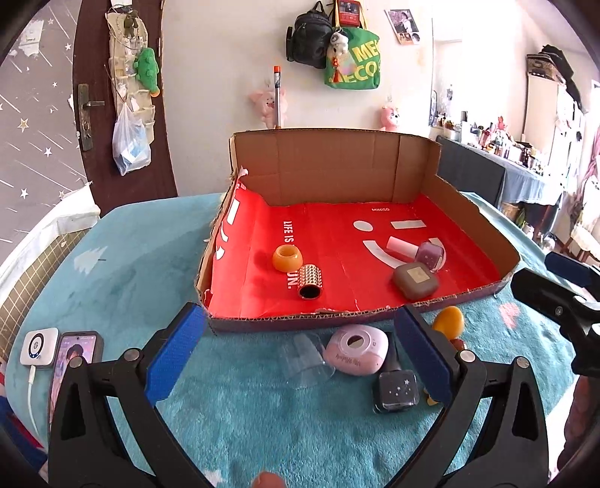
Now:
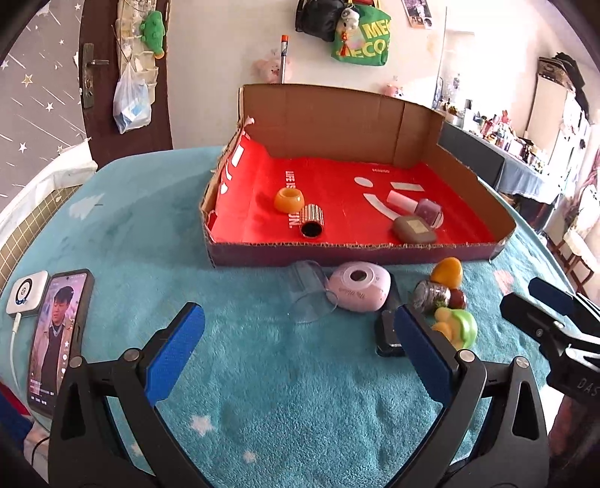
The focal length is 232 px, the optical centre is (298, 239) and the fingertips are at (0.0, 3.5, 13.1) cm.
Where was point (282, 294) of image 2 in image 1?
[282, 361]
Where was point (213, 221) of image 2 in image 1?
[209, 298]
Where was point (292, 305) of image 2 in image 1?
[291, 376]
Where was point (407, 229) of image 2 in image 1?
[407, 280]
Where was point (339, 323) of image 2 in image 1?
[338, 386]
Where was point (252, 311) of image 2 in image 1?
[254, 378]
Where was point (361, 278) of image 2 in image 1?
[358, 344]
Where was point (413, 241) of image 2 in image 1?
[413, 295]
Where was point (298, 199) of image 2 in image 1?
[296, 257]
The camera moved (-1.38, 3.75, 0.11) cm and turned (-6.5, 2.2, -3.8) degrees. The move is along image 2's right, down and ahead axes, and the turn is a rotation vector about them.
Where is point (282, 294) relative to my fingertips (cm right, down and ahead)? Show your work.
In image 1: (282, 361)
Lens distortion: too large to triangulate
Estimated depth ≈ 19.4 cm
Right of the camera = (x - centre x) × depth / focal length = (282 - 298) × 19.4 / 232 = -1.3 cm
Down from the camera = (y - centre y) × depth / focal length = (294 - 239) × 19.4 / 232 = 4.6 cm
From the fingertips = (right, down, depth) - fingertips = (-1.3, 4.6, 19.4) - (0.0, 3.5, 13.1) = (-1.3, 1.1, 6.3) cm
Between the fingers? no
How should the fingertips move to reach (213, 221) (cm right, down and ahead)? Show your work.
In image 1: (209, 298)
Lens distortion: too large to triangulate
Estimated depth ≈ 17.5 cm
Right of the camera ≈ -6.7 cm
Down from the camera ≈ -1.5 cm
From the fingertips = (right, down, depth) - fingertips = (-6.7, -1.5, 17.5) - (0.0, 3.5, 13.1) = (-6.7, -5.0, 4.4) cm
Between the fingers? no
